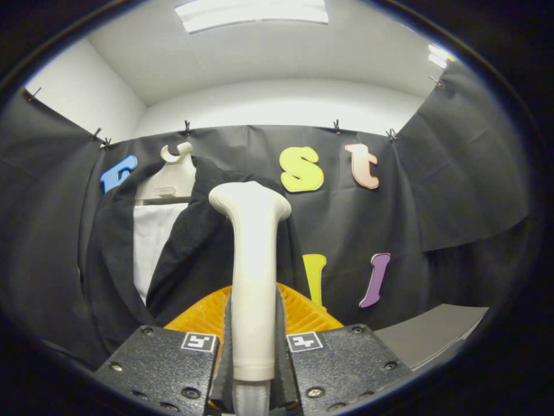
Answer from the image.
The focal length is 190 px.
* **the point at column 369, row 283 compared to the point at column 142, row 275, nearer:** point at column 142, row 275
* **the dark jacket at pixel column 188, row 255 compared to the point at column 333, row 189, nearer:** dark jacket at pixel column 188, row 255
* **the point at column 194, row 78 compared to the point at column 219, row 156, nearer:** point at column 219, row 156
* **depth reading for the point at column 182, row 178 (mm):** 297
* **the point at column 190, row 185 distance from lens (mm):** 288
